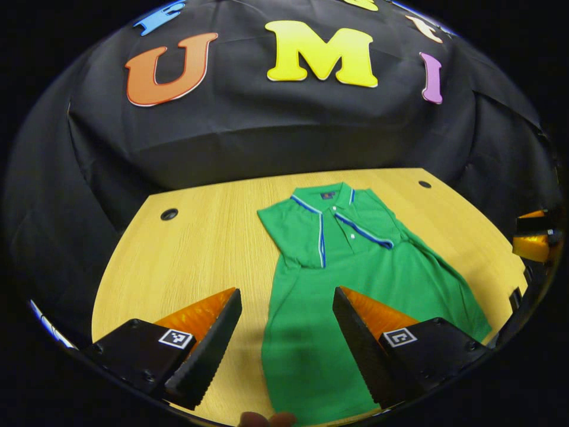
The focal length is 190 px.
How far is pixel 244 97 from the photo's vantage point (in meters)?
0.423

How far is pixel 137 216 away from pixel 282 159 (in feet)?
1.635

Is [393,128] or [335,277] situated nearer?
[335,277]

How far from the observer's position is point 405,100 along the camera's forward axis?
435 mm

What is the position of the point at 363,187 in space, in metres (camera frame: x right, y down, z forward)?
(0.225, -0.085, 0.508)

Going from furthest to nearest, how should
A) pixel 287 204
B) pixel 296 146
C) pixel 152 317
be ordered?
pixel 296 146 → pixel 287 204 → pixel 152 317

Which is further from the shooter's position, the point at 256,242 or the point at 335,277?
the point at 256,242

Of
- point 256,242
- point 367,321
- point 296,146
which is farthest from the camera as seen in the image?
point 296,146

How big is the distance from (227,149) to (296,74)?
12.82 inches

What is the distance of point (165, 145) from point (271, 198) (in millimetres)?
377

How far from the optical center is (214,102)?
1.374 ft

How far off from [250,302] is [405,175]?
67.3 centimetres

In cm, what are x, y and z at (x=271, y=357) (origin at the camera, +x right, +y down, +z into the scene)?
(-1.8, 20.2, 17.1)

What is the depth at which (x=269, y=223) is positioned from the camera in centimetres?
40.0

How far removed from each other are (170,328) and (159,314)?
229mm

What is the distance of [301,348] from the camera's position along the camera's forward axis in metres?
0.180

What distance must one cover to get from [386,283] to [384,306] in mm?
182

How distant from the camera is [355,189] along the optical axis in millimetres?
503

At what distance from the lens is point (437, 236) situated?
12.60 inches

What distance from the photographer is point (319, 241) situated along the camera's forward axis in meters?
0.336

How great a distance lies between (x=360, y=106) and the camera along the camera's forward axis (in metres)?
0.465

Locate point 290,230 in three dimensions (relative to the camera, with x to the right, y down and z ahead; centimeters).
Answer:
(1.2, 3.8, 37.5)
